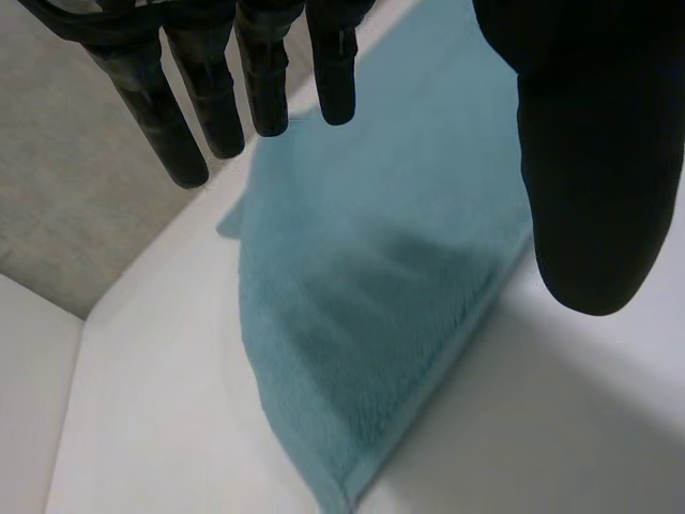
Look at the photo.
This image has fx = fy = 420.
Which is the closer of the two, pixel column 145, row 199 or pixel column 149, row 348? Pixel column 149, row 348.
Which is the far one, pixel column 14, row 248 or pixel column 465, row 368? Pixel column 14, row 248.
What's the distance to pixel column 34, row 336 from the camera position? Approximately 534 mm.
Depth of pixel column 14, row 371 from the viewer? Approximately 462 mm.
